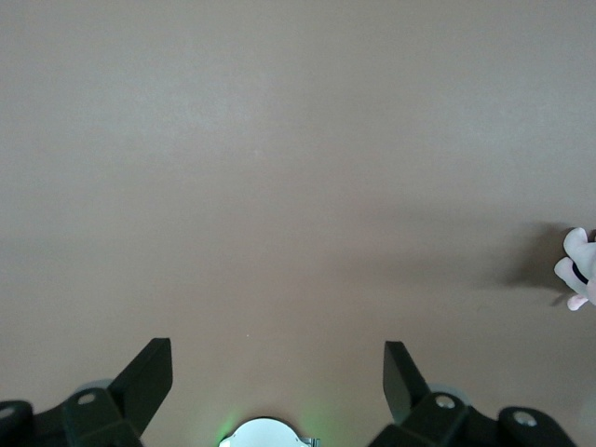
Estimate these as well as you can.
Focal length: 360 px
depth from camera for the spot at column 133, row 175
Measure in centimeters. The estimated depth of the spot at column 133, row 175 from the camera is 60.9 cm.
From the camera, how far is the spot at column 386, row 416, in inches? The camera is separated from the spot at column 386, row 416 by 26.8 in.
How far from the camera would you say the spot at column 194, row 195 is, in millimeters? The distance from the camera to the spot at column 194, row 195 is 612 mm.
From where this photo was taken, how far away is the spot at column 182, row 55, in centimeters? The spot at column 182, row 55 sits 56.9 cm from the camera.
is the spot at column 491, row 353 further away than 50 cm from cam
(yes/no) yes
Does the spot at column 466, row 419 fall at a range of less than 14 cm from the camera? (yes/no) yes
